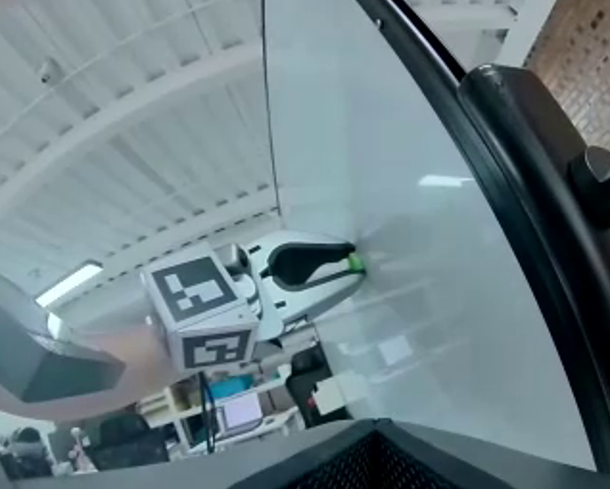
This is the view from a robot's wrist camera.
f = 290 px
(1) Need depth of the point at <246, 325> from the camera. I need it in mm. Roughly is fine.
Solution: 207 millimetres
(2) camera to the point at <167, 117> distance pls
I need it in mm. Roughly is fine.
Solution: 2498 millimetres
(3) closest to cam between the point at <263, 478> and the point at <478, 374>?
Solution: the point at <263, 478>
